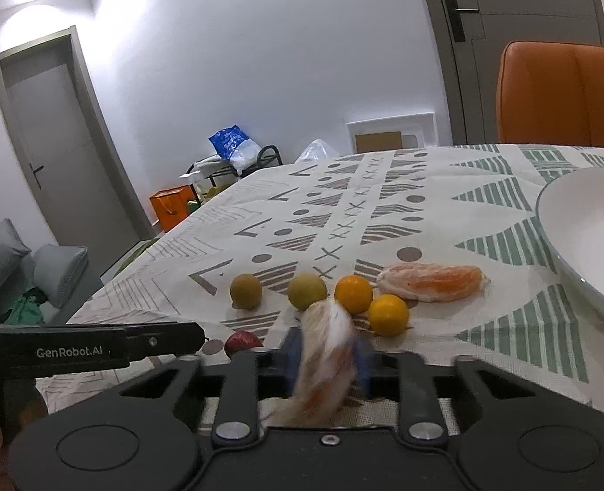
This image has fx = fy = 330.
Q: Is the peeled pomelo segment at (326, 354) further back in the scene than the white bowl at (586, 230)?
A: nope
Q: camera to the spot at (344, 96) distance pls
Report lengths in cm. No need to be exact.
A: approximately 159 centimeters
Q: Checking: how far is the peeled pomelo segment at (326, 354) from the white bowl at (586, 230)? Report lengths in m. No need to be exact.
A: approximately 0.22 meters
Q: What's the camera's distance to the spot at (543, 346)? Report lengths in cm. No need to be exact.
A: approximately 13 centimeters
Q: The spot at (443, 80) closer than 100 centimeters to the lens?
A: nope
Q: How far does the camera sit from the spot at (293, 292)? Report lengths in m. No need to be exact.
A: approximately 0.22 meters
